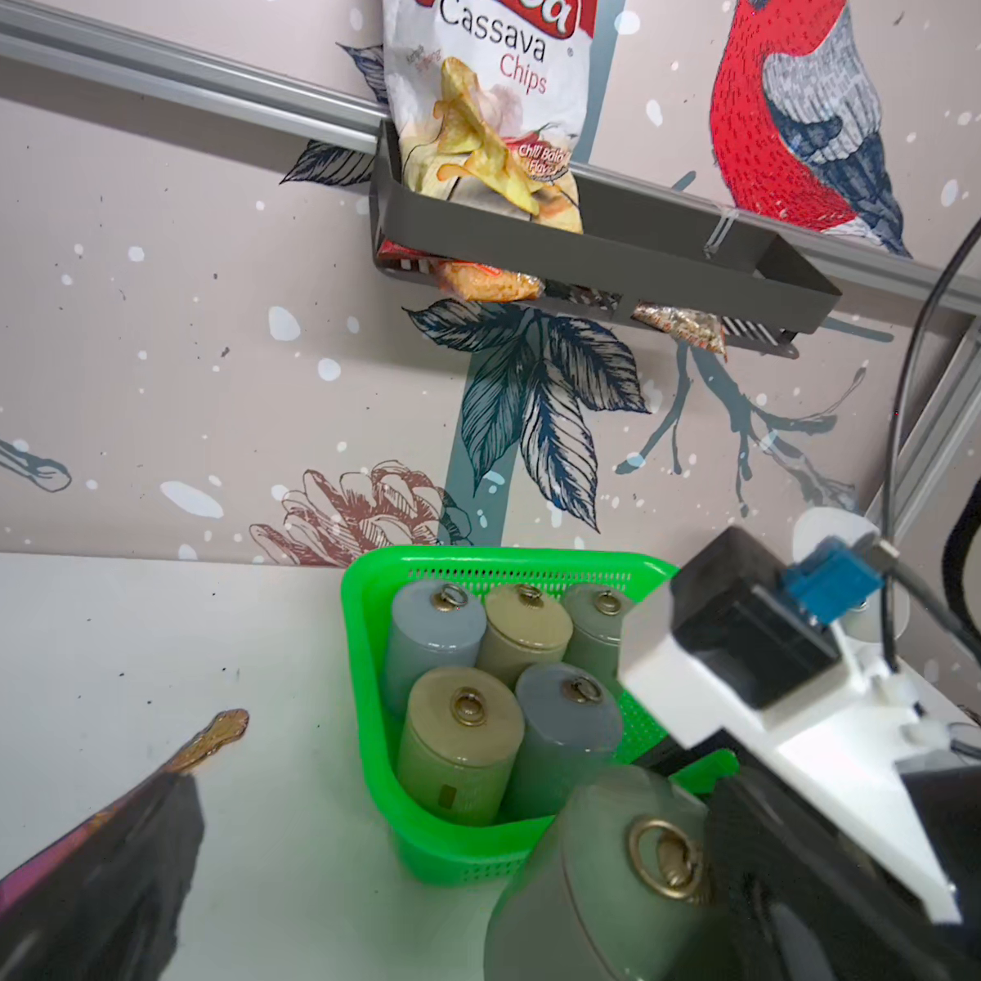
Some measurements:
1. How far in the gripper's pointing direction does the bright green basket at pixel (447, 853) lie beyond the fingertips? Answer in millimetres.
around 110 millimetres
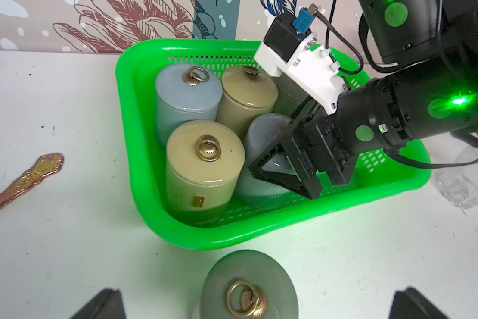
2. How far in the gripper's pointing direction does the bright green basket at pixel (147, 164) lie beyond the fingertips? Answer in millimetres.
around 163 millimetres
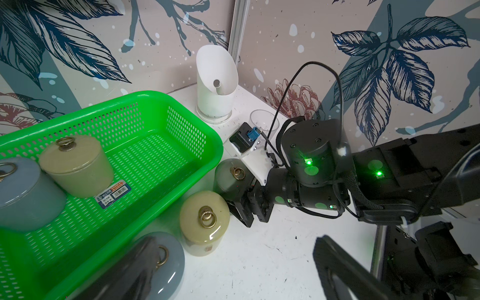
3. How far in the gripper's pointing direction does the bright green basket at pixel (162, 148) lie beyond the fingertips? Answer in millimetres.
around 323 millimetres
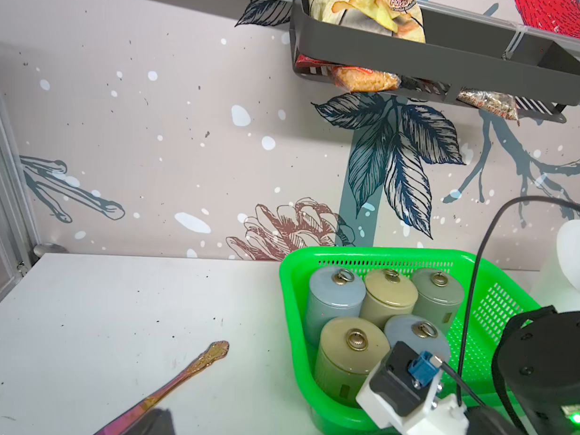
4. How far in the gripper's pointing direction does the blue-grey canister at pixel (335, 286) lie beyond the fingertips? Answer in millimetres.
around 292 millimetres
